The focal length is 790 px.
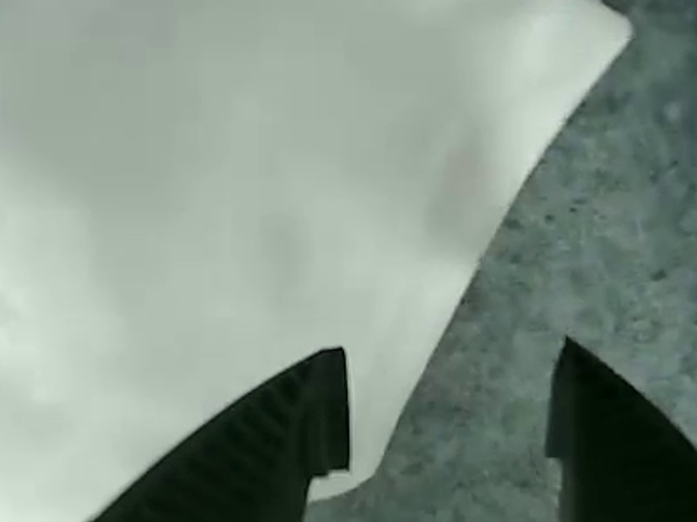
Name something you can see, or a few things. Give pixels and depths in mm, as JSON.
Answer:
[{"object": "white shirt", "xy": [102, 131], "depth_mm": 147}]

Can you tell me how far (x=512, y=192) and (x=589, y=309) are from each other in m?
0.032

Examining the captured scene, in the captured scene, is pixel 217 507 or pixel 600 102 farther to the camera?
pixel 600 102

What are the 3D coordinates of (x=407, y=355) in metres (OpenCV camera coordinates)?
(0.013, 0.020, 0.168)

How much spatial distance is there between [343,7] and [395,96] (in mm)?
18

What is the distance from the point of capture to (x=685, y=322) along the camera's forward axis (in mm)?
161

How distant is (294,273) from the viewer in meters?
0.160

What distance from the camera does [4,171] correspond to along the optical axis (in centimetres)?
15.1

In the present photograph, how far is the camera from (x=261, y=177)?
150 millimetres

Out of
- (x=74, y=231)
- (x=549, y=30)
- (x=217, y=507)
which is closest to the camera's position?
(x=217, y=507)

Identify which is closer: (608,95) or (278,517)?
(278,517)

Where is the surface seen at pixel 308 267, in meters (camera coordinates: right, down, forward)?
(-0.008, 0.001, 0.159)

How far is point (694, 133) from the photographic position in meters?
0.142

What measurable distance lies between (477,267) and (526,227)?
0.013 meters

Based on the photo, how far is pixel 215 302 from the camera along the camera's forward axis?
0.163 metres

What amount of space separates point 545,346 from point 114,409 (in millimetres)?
94

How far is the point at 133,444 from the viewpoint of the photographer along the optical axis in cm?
18.1

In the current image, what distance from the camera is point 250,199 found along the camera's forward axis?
0.500 ft
